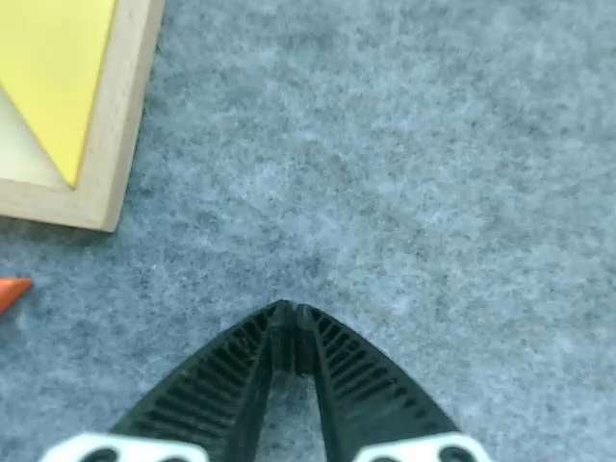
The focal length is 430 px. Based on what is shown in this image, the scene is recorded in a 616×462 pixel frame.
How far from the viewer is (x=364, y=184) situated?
0.404ft

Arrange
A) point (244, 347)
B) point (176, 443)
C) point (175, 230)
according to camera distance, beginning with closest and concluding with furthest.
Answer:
point (176, 443), point (244, 347), point (175, 230)

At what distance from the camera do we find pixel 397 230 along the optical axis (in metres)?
0.12

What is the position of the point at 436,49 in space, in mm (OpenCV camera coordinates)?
(34, -53, 127)

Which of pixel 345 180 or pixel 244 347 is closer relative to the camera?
pixel 244 347

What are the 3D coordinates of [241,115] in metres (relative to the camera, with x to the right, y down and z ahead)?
(-0.023, -0.034, 0.125)

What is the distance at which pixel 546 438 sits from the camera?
4.61 inches

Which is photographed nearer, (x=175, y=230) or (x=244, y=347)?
(x=244, y=347)

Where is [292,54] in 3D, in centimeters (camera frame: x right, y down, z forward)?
(-0.8, -5.2, 12.7)

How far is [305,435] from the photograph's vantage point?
11.7cm

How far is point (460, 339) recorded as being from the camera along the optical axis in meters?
0.12

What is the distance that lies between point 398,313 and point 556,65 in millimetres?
85

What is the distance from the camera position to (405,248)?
0.12 meters

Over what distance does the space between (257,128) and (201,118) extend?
1.6 centimetres

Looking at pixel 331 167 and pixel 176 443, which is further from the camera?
pixel 331 167

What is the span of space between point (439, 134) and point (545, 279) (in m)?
0.05

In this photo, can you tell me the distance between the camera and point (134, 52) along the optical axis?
11.8 centimetres

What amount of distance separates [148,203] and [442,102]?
0.291ft

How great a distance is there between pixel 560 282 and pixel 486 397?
3.8 cm

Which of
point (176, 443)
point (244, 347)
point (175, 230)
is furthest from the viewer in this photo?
point (175, 230)

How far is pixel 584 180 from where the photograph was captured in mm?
124

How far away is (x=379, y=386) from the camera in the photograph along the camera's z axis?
90 mm

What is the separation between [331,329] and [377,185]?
43 millimetres
